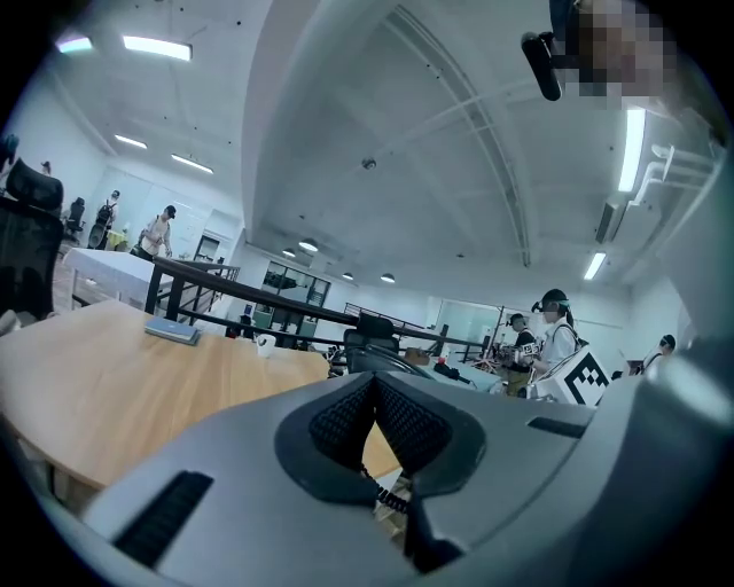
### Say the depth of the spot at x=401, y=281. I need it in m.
6.41 metres

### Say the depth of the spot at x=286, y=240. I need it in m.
5.96 metres

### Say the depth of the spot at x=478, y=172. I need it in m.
2.16 metres

